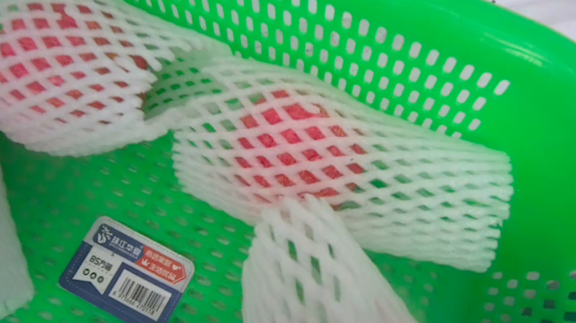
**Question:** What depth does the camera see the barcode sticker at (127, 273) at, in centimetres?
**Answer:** Around 19.0 centimetres.

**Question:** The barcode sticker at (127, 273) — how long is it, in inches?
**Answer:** Estimated 2.1 inches.

